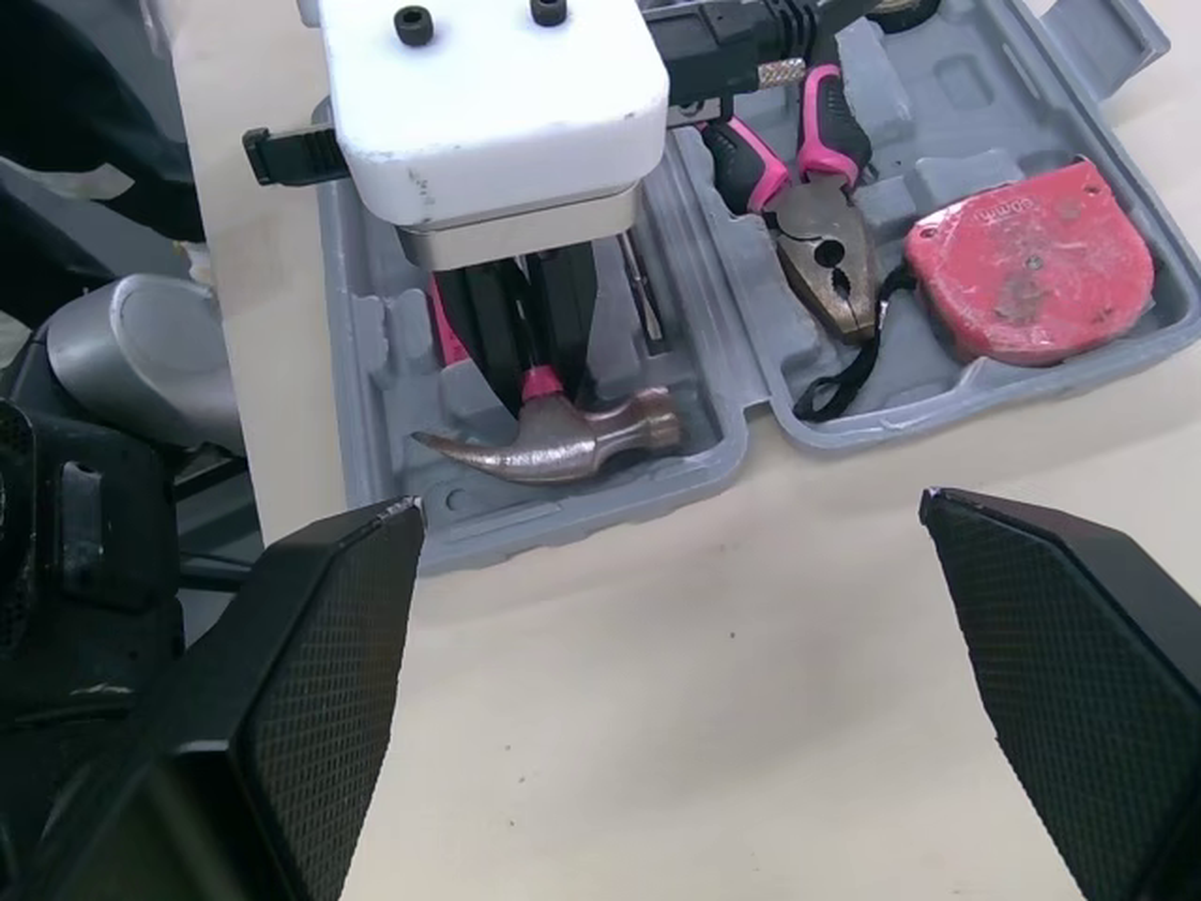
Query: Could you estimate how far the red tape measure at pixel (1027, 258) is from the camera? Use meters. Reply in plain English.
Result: The camera sees the red tape measure at pixel (1027, 258) at a depth of 0.211 meters.
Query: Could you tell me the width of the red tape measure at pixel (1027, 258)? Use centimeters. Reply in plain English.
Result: To grasp the red tape measure at pixel (1027, 258), the gripper must open about 6.0 centimeters.
